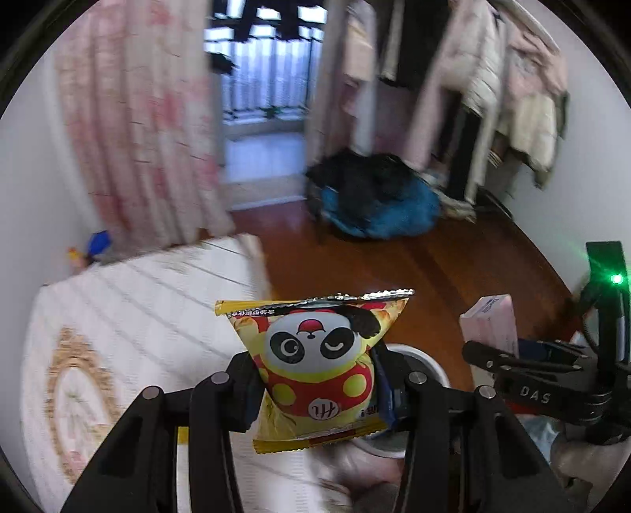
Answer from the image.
18 centimetres: is the surface at (153, 275) farther than that from the camera? Write 1 for yes and 0 for no. 1
Which is nearer to us in this shot, the surface at (202, 208) or the surface at (422, 418)? surface at (422, 418)
Can you measure the surface at (153, 275) to the surface at (202, 208), in cm? Digits only. 70.2
